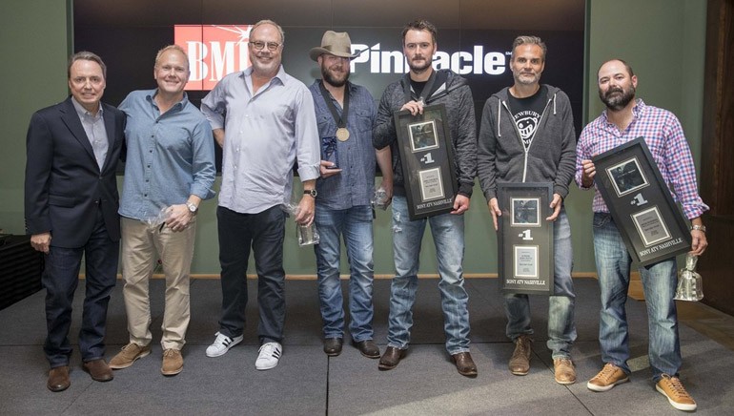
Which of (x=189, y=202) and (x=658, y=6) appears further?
(x=658, y=6)

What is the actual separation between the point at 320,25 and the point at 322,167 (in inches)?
97.2

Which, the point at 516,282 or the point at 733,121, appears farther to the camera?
the point at 733,121

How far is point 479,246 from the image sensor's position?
5691mm

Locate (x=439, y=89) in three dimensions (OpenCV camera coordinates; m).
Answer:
(0.34, -0.55, 3.10)

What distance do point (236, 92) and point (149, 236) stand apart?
808mm

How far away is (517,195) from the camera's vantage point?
299cm

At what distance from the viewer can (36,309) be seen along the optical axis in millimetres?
4395

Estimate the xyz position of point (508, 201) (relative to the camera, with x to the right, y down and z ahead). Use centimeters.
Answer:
(64, -3, 301)

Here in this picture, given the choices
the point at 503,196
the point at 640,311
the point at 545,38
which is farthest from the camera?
the point at 545,38

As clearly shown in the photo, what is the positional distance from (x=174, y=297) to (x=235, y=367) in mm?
456

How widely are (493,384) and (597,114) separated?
10.8 feet

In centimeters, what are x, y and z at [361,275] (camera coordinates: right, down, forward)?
(-3, 35, 345)

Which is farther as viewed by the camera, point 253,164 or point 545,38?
point 545,38

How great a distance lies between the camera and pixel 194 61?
17.8 ft

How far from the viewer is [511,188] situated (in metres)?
2.99

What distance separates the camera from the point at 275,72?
10.6 ft

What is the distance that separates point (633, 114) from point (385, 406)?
165 centimetres

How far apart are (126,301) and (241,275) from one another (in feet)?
1.89

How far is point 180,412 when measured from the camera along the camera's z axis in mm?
2721

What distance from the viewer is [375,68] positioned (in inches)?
215

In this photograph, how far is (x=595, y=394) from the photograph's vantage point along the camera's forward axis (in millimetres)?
2918

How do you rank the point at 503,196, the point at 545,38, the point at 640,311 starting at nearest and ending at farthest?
the point at 503,196, the point at 640,311, the point at 545,38
